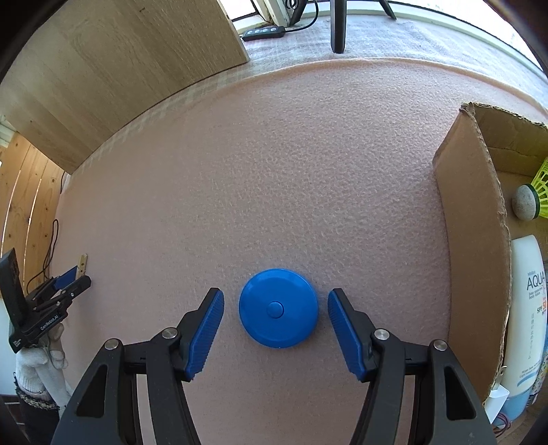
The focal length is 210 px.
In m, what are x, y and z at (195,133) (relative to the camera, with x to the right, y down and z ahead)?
(-0.084, -0.110, 0.191)

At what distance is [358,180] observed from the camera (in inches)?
5.22

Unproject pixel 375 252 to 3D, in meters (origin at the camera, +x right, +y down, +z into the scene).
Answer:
(0.063, 0.009, 0.121)

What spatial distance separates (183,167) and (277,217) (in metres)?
0.12

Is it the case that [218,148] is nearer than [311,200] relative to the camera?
No

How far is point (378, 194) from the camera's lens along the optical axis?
12.7 centimetres

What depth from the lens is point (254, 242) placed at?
0.482ft

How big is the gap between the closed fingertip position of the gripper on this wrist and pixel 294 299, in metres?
0.02

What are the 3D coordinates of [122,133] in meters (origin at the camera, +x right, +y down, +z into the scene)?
(-0.267, -0.183, 0.265)

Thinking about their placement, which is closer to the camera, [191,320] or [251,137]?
[191,320]

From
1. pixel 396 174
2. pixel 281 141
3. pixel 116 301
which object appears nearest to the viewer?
pixel 396 174

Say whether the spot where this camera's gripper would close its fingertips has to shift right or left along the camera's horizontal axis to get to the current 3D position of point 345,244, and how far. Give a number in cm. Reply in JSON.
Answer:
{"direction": "right", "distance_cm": 4.3}

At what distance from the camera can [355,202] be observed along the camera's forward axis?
0.13 m

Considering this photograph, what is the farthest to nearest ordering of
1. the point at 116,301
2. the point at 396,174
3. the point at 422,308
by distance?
1. the point at 116,301
2. the point at 396,174
3. the point at 422,308

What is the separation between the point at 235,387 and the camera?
0.426ft

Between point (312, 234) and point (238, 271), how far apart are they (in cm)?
5.7

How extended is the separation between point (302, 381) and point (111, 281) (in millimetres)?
232

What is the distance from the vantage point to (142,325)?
0.549 feet

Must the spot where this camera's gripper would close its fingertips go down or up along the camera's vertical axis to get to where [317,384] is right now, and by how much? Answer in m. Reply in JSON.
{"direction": "down", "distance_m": 0.061}

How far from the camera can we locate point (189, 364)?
6.3 centimetres

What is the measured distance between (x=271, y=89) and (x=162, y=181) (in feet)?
0.47

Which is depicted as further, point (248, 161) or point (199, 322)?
point (248, 161)

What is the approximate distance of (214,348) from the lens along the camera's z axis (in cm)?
14.1

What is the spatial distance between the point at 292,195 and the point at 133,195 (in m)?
0.19

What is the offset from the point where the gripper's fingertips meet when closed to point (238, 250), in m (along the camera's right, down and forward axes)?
(-0.027, -0.028, 0.020)

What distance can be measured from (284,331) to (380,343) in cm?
6.0

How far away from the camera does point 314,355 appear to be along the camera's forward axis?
0.12 m
